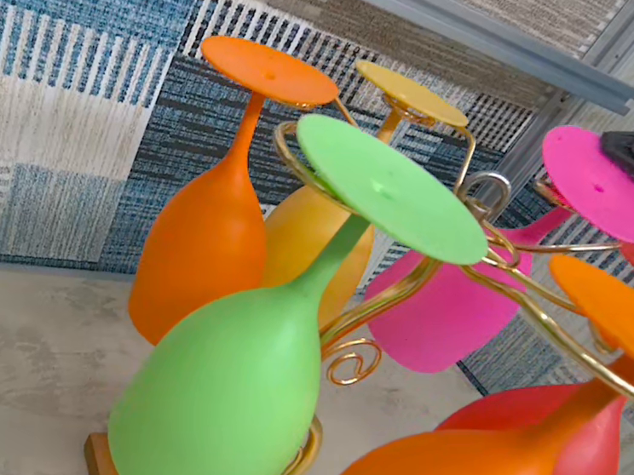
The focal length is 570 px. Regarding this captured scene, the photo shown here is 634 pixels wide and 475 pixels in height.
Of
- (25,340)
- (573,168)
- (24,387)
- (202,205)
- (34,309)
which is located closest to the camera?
(202,205)

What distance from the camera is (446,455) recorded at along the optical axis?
0.796 feet

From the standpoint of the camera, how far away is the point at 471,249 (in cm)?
21.6

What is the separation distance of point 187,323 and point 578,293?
14.3 cm

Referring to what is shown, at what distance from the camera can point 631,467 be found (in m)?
0.832

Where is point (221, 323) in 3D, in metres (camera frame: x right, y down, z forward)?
(-0.043, 0.035, 0.247)

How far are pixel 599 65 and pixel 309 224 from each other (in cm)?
61.4

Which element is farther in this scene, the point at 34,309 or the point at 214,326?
the point at 34,309

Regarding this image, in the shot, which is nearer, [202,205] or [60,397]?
[202,205]

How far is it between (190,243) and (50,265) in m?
0.375

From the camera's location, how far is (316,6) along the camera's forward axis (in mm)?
634

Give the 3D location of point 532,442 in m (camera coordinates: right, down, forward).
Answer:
(0.073, 0.071, 0.240)

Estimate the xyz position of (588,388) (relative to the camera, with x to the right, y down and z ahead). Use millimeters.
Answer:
(88, 50, 233)

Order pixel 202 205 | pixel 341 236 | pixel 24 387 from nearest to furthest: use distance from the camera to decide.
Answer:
pixel 341 236 < pixel 202 205 < pixel 24 387

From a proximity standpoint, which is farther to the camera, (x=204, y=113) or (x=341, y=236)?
(x=204, y=113)

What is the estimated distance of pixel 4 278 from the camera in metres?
0.545

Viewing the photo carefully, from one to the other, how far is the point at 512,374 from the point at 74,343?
0.655 meters

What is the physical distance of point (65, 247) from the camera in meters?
0.627

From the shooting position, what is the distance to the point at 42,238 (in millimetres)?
602

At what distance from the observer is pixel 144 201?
2.160 ft

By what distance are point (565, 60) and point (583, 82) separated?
2.18 inches

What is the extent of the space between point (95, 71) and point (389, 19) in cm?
33.2

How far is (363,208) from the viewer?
194 mm
